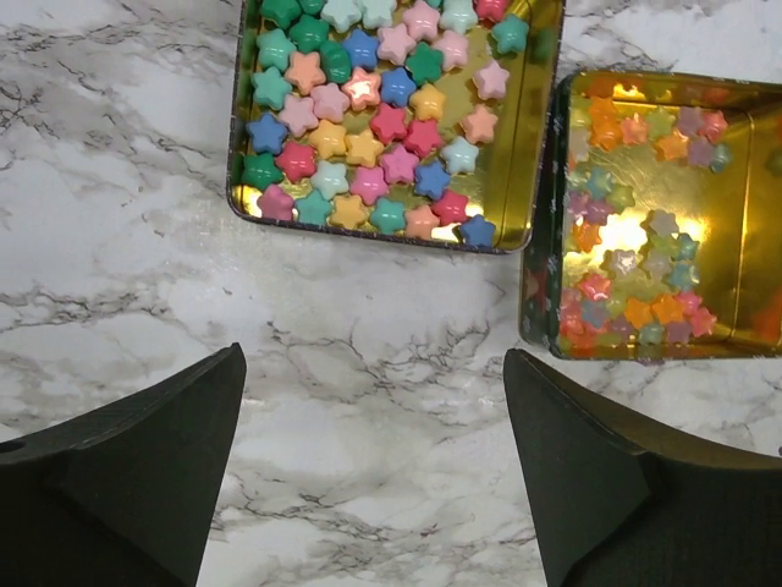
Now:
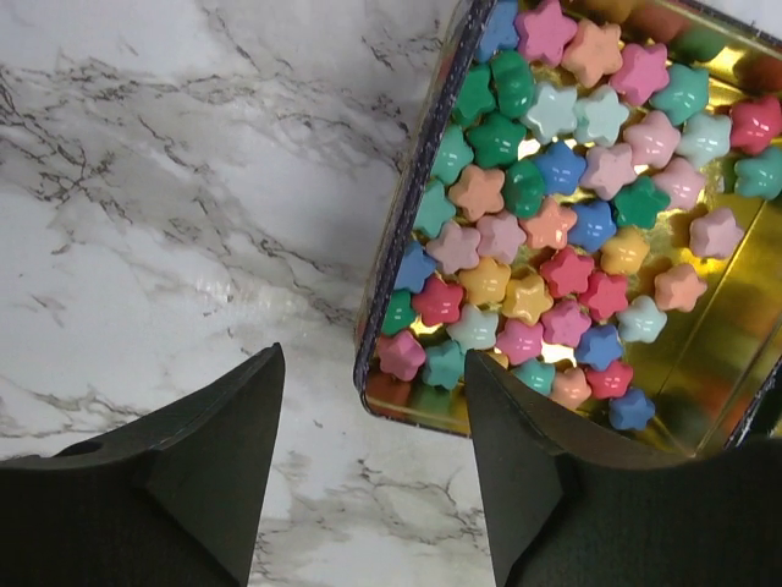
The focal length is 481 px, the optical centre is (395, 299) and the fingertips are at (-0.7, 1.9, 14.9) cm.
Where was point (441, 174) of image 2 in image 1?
[276, 63]
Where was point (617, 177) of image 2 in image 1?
[400, 43]
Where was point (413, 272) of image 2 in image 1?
[270, 136]
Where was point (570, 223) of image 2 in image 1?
[376, 81]
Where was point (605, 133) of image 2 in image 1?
[381, 14]
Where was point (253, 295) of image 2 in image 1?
[158, 184]
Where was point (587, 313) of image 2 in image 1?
[413, 151]
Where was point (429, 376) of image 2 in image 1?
[299, 215]
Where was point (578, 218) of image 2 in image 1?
[382, 78]
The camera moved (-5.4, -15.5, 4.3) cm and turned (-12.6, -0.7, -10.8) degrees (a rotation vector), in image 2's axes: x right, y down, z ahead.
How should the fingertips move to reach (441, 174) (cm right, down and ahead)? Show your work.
Match in image 1: (276, 63)
Lens distortion: small
Corrected for the turn = (276, 63) rotated by (12.6, 0.7, 10.8) degrees = (328, -107)
Disparity in y = -107 − 174 = -281 px
Pixels from centre = -107 − 299 = -406 px
Depth = (focal length × move down − pixels from centre × move ahead) / disparity = (481 × (-15.5) − (-406) × 4.3) / (-281) = (-7455.5 − (-1745.8)) / (-281) = -5709.7 / (-281) = 20.3 cm
Right of the camera = (x − centre x) × depth / focal length = (441 − 395) × 20.3 / 481 = 1.9 cm
Down from the camera = (y − centre y) × depth / focal length = (174 − 299) × 20.3 / 481 = -5.3 cm
Offset = (right, down, depth) − fingertips = (1.9, -5.3, 20.3) − (-0.7, 1.9, 14.9) = (2.6, -7.2, 5.4) cm
Between the fingers? no
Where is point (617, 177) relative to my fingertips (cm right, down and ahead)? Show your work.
Match in image 1: (400, 43)
Lens distortion: small
Corrected for the turn = (400, 43) rotated by (12.6, 0.7, 10.8) degrees = (474, -106)
Disparity in y = -106 − 177 = -283 px
Pixels from centre = -106 − 299 = -405 px
Depth = (focal length × move down − pixels from centre × move ahead) / disparity = (481 × (-15.5) − (-405) × 4.3) / (-283) = (-7455.5 − (-1741.5)) / (-283) = -5714 / (-283) = 20.2 cm
Right of the camera = (x − centre x) × depth / focal length = (617 − 395) × 20.2 / 481 = 9.3 cm
Down from the camera = (y − centre y) × depth / focal length = (177 − 299) × 20.2 / 481 = -5.1 cm
Offset = (right, down, depth) − fingertips = (9.3, -5.1, 20.2) − (-0.7, 1.9, 14.9) = (10.0, -7.0, 5.3) cm
Between the fingers? no
